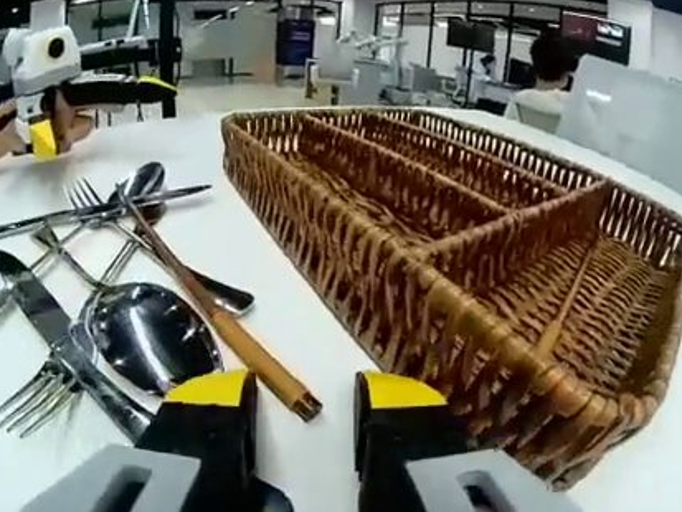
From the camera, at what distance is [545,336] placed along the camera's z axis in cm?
14.1

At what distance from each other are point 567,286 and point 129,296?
0.772ft

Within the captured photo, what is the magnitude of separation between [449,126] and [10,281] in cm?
42.7

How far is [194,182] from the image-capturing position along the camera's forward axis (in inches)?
11.04

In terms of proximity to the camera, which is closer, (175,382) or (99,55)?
(175,382)

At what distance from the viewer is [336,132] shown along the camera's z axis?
0.279 meters

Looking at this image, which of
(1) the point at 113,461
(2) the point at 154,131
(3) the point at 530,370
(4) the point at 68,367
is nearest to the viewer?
(1) the point at 113,461

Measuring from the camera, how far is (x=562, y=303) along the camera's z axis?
0.163 m

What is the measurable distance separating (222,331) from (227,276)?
0.151 feet

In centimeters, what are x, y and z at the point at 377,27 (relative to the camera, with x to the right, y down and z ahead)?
(75.6, -399.3, 517.8)

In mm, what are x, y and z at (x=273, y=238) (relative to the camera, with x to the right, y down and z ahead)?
(-42, -11, 216)

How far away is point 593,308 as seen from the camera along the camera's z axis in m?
0.162

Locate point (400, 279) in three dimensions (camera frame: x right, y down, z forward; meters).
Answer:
(0.020, 0.008, 0.115)

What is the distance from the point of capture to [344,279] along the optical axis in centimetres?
14.9

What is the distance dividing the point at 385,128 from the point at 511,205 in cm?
16.6

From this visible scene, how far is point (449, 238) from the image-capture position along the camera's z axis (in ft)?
0.431

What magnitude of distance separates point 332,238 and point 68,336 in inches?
5.11

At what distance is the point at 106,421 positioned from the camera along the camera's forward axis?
96 millimetres

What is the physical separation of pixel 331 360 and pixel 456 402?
0.057 m

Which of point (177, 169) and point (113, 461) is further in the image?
point (177, 169)

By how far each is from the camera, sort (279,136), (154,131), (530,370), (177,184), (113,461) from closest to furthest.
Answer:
(113,461) → (530,370) → (177,184) → (279,136) → (154,131)

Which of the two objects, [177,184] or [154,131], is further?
[154,131]

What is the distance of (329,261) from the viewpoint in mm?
159
